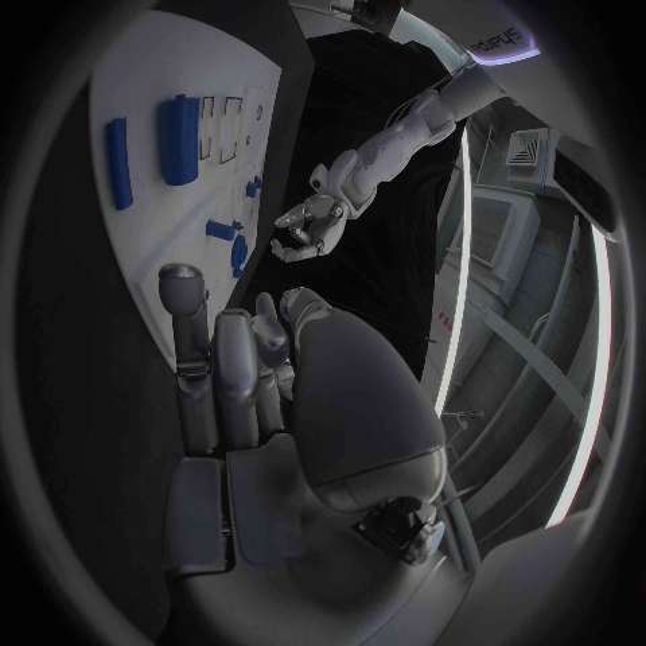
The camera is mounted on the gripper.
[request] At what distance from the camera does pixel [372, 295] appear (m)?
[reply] Approx. 1.010m.
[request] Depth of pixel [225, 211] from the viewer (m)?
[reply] Approx. 0.254m.
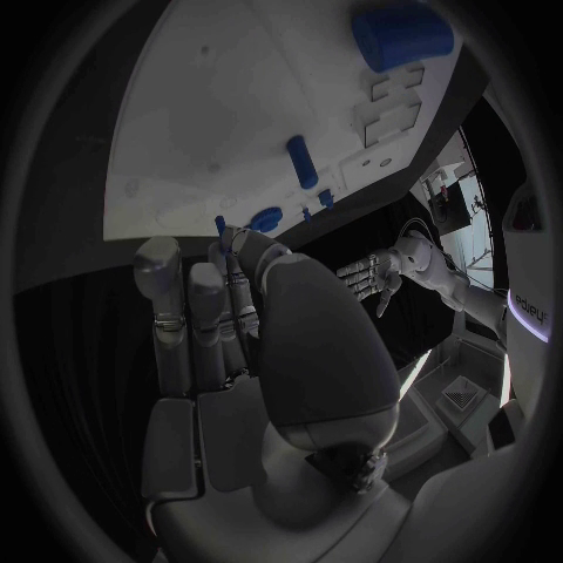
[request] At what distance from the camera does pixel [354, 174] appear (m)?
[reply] Approx. 0.225m.
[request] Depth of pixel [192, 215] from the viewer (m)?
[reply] Approx. 0.172m.
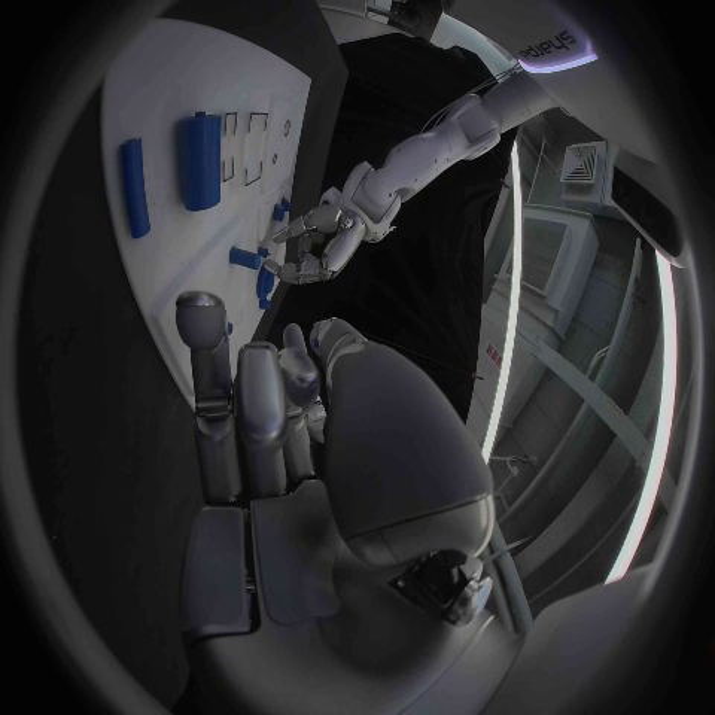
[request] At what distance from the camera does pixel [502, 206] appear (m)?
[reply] Approx. 2.439m.
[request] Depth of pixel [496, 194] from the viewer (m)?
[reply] Approx. 1.060m.
